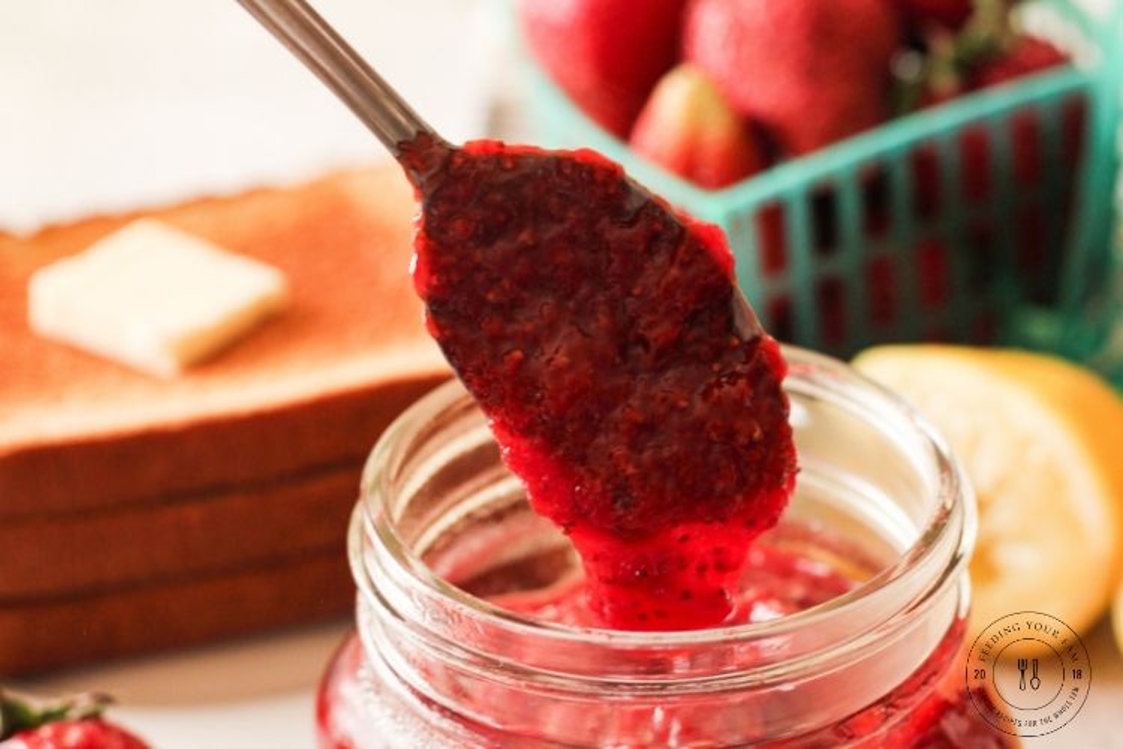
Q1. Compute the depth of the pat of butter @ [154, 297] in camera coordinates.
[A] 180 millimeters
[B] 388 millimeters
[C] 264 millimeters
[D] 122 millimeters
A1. B

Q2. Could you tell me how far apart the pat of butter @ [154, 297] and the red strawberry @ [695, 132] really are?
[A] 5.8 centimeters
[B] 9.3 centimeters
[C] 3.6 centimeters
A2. B

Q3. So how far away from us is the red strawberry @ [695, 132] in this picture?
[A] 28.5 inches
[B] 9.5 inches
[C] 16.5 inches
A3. C

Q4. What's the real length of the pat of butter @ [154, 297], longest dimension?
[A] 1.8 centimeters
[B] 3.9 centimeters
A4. B

